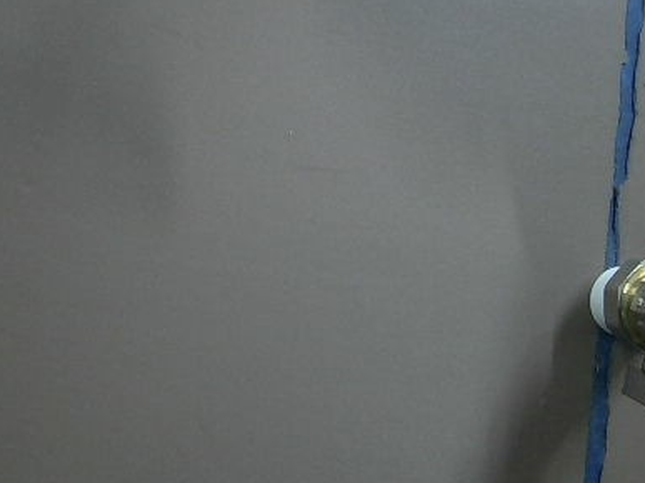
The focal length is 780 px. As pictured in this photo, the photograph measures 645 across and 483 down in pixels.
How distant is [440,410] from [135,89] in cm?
19.1

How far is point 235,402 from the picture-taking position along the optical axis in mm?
333

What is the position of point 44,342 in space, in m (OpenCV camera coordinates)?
(-0.113, 0.041, 0.321)

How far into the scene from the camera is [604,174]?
1.165 ft

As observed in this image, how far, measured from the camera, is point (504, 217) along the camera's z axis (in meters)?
0.349

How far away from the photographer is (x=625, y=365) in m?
0.358

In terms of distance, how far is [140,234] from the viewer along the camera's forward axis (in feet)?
1.069

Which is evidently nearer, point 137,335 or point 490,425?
point 137,335

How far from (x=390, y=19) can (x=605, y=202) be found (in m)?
0.130

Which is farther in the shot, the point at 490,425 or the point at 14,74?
the point at 490,425

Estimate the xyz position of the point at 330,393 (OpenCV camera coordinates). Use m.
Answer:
(0.004, 0.065, 0.339)

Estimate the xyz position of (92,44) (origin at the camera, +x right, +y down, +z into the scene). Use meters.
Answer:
(-0.096, -0.083, 0.321)

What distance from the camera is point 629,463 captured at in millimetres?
359

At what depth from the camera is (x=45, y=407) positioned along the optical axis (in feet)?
1.056

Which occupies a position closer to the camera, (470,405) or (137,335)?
(137,335)

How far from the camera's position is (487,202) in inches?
13.67

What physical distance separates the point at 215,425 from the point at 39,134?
0.141 meters

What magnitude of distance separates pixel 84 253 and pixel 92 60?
0.081 meters

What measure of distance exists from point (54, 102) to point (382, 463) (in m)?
0.207

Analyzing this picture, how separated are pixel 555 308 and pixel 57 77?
23.9 centimetres

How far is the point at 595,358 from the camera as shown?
1.169ft
